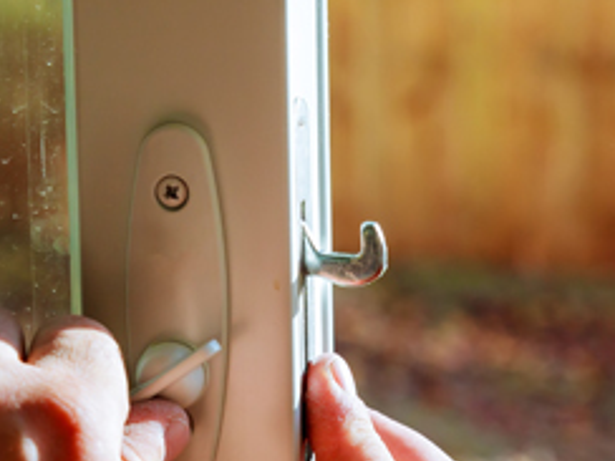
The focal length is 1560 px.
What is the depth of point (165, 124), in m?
0.43
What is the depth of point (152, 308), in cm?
44.2
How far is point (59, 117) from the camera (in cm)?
46.0
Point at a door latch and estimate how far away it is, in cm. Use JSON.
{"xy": [349, 263], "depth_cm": 44.8}
